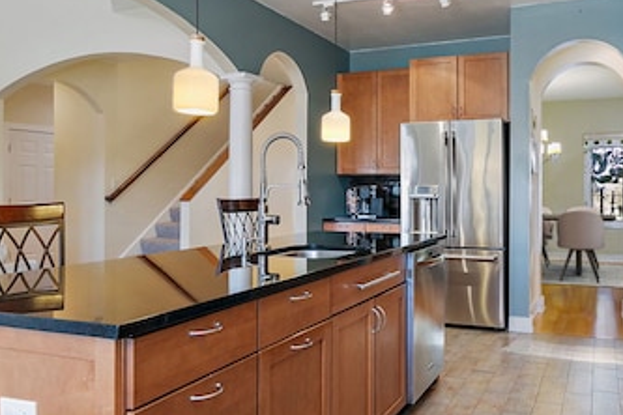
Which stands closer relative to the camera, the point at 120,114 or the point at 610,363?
the point at 610,363

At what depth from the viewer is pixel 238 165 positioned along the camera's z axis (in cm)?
475

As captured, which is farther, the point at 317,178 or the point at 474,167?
the point at 317,178

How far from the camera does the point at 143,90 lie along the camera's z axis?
745 cm

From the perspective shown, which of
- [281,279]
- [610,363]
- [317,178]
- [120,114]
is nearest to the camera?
[281,279]

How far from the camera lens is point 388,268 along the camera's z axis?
266 cm

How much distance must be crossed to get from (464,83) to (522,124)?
0.71m

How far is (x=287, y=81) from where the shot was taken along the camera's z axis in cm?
595

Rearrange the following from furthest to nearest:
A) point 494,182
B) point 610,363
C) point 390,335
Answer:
point 494,182 > point 610,363 > point 390,335

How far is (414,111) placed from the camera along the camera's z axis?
5.22m

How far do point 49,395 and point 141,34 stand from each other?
4577 millimetres

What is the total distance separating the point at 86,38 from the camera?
5.53 m

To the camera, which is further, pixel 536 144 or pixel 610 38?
pixel 536 144

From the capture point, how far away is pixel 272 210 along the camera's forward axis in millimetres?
6093

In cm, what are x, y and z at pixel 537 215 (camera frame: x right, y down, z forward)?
(214, 8, 509)

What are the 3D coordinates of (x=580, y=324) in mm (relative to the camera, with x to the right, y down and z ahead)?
(2396, 1038, 4770)

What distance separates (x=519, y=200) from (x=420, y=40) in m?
2.10

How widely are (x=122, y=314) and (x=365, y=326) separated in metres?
1.29

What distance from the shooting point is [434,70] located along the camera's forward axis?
5.14 metres

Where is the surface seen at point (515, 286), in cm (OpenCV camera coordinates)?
(175, 68, 465)

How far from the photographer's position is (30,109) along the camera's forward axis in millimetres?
7088

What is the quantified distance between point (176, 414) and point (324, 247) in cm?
147

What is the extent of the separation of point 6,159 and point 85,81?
4.05 ft
